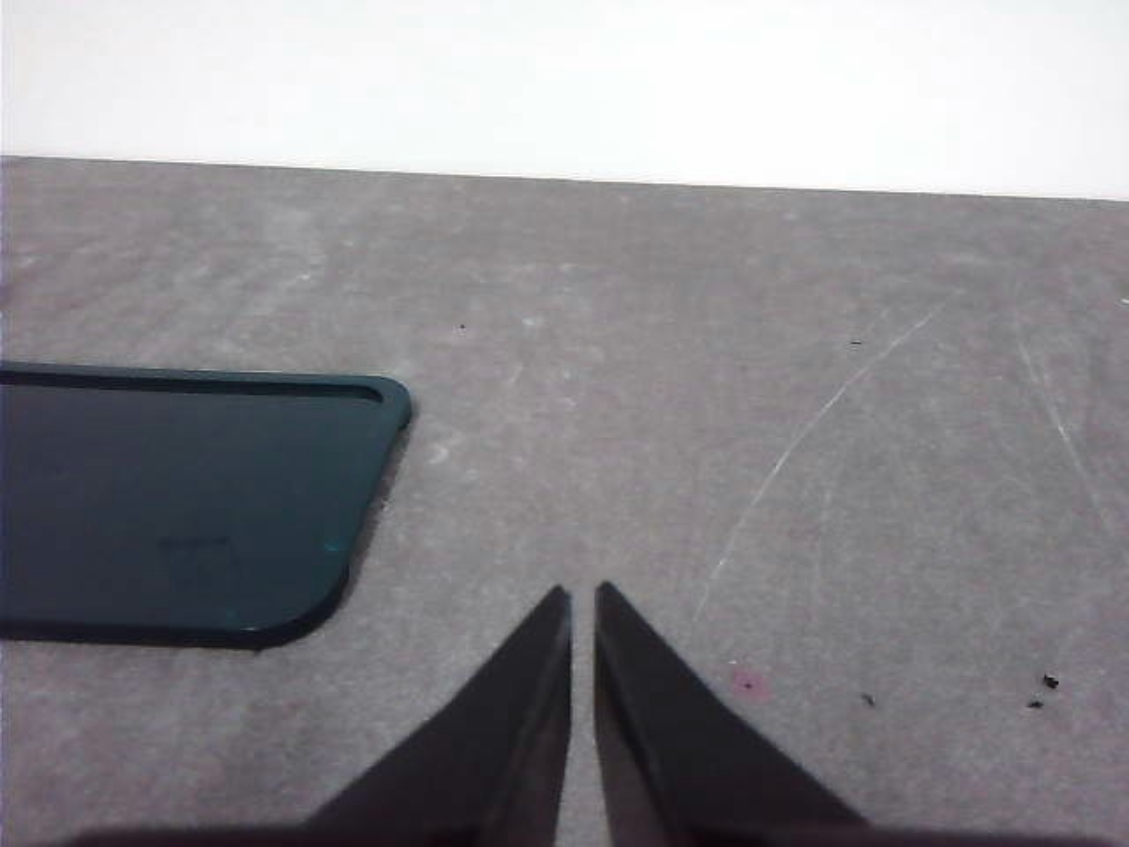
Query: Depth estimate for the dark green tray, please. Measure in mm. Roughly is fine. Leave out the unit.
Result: 309
